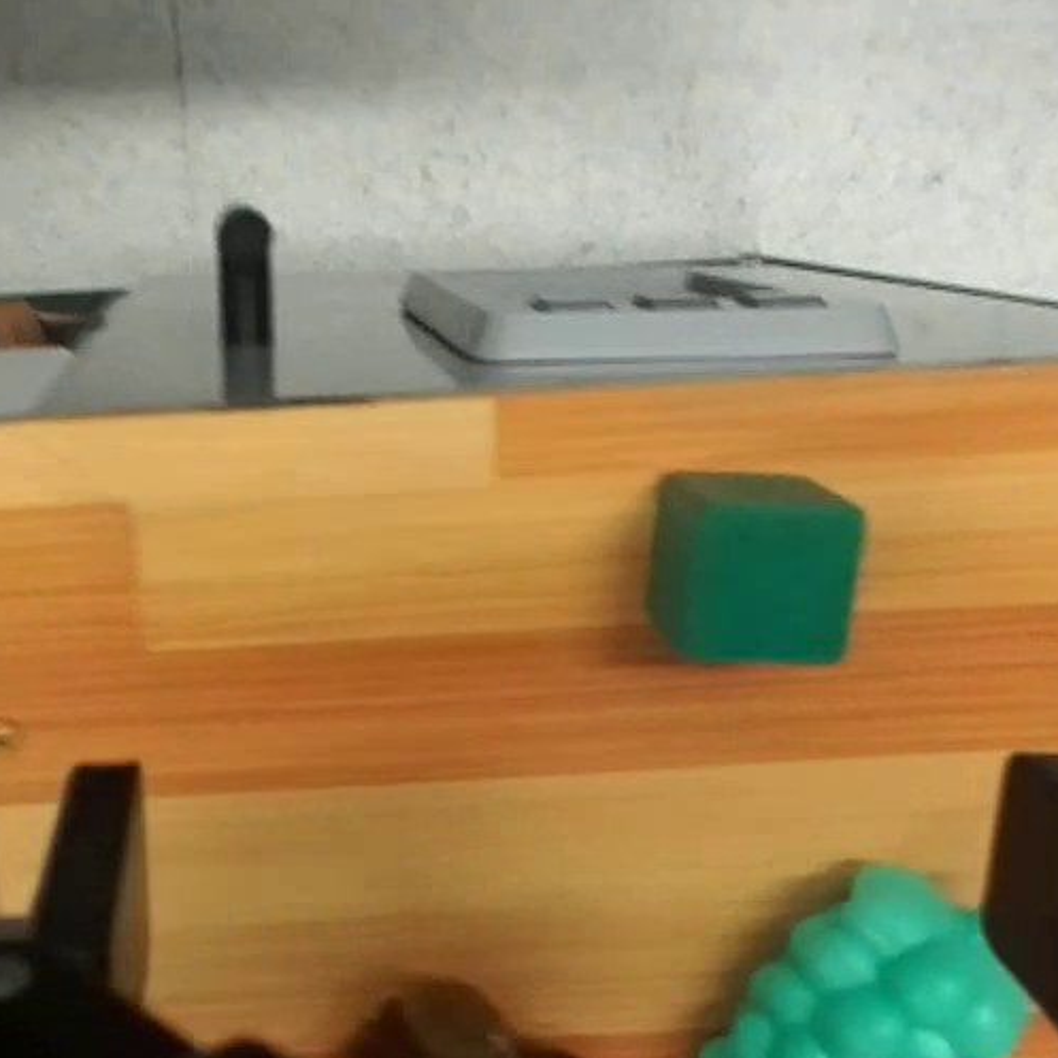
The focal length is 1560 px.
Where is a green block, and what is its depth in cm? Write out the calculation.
Pixel: (756, 567)
Opposite edges: (648, 569), (861, 569)
Size in the image = 861 - 648 = 213 px
True size ≈ 3.9 cm
Depth = focal length × true size / size in the image = 1560 × 3.9 / 213 = 28.6 cm
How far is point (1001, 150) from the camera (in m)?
0.859
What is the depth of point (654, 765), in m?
0.320
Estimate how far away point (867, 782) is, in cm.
32.1
